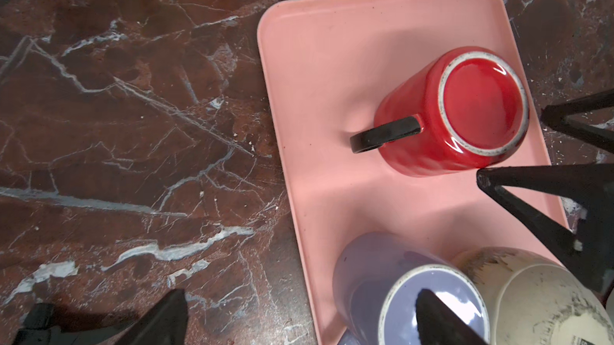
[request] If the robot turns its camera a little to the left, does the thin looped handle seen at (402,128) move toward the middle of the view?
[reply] no
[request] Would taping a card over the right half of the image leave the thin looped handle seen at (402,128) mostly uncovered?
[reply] no
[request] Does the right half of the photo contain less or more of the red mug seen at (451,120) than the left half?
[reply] more
